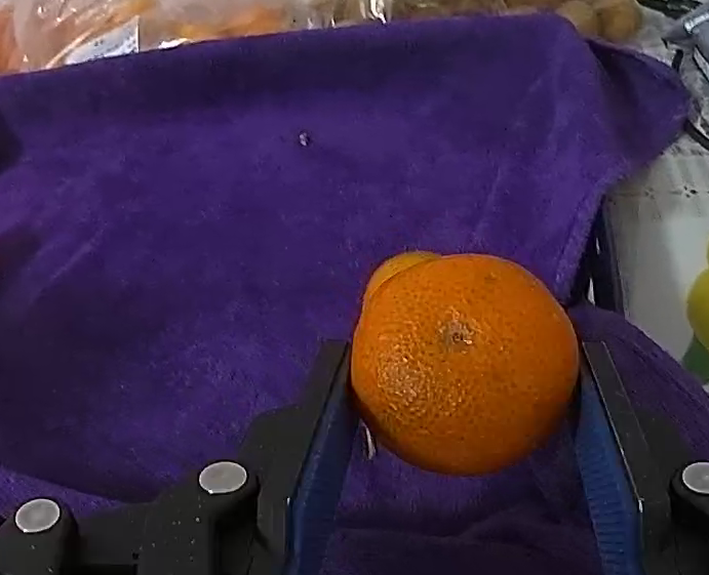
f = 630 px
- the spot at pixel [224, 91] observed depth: 27.5 cm
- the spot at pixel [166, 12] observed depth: 29.8 cm
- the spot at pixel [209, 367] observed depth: 19.9 cm
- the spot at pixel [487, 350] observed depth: 10.0 cm
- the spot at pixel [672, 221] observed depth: 19.6 cm
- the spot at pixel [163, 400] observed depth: 19.4 cm
